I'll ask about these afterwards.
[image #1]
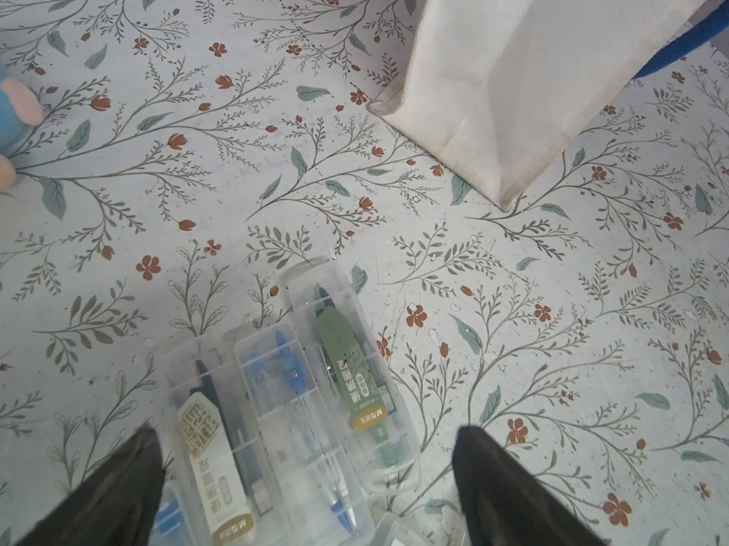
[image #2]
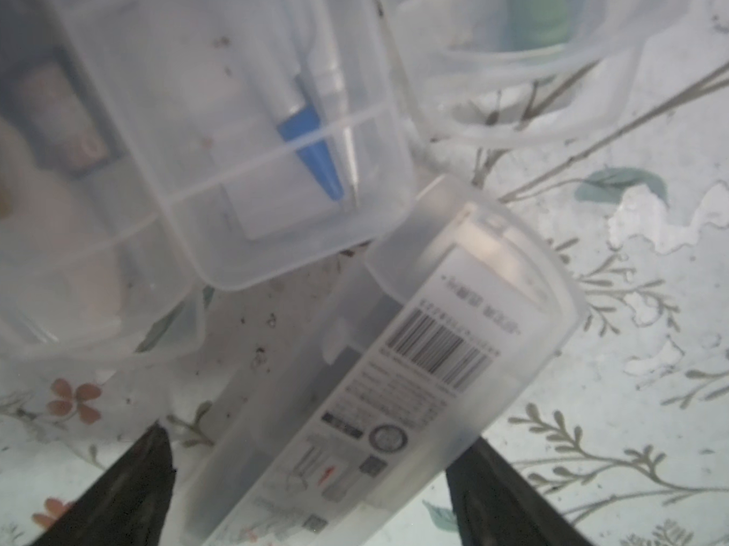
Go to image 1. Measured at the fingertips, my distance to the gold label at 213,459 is 5 inches.
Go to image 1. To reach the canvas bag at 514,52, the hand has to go right.
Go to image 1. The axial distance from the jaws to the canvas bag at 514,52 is 8 inches.
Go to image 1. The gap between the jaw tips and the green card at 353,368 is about 5 inches.
